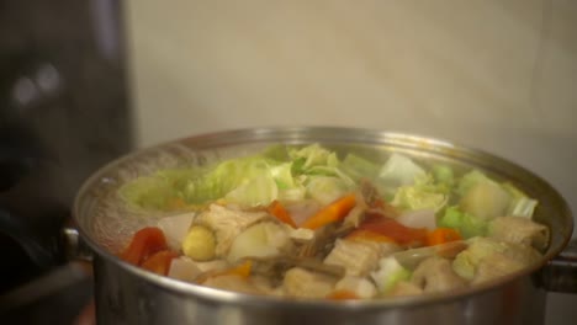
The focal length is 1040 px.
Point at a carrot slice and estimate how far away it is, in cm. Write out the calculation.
Pixel: (393, 230)
Endpoints: (363, 222), (425, 239)
Size in the image = sqrt((425 - 363)^2 + (239 - 222)^2) = 64 px
Physical size: about 3.1 cm
Distance from the camera = focal length * physical size / size in the image = 1040 * 3.1 / 64 = 50.4 cm
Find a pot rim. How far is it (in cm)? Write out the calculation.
Pixel: (324, 134)
Endpoints: (73, 216), (568, 212)
Size in the image = sqrt((568 - 73)^2 + (216 - 212)^2) = 495 px
Physical size: about 27.7 cm
Distance from the camera = focal length * physical size / size in the image = 1040 * 27.7 / 495 = 58.2 cm
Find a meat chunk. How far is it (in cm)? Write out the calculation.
Pixel: (227, 224)
Endpoints: (194, 223), (268, 214)
Size in the image = sqrt((268 - 194)^2 + (223 - 214)^2) = 75 px
Physical size: about 3.5 cm
Distance from the camera = focal length * physical size / size in the image = 1040 * 3.5 / 75 = 48.5 cm
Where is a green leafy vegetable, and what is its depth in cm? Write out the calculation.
Pixel: (421, 195)
Endpoints: (391, 202), (448, 192)
Size in the image = sqrt((448 - 391)^2 + (202 - 192)^2) = 58 px
Physical size: about 3.0 cm
Distance from the camera = focal length * physical size / size in the image = 1040 * 3.0 / 58 = 53.8 cm
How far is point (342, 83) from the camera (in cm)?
64.6
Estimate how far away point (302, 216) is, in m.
0.508
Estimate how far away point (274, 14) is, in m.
0.650
